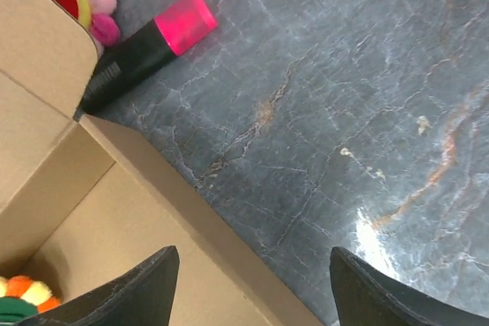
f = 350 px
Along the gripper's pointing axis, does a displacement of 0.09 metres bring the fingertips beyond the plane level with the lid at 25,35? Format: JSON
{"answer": true}
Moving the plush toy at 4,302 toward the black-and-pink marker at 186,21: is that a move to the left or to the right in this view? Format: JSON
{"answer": "right"}
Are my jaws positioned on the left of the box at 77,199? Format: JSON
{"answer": false}
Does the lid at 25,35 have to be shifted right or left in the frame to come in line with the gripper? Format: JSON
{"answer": "right"}
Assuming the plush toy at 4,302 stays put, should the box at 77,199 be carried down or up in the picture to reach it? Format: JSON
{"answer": "down"}
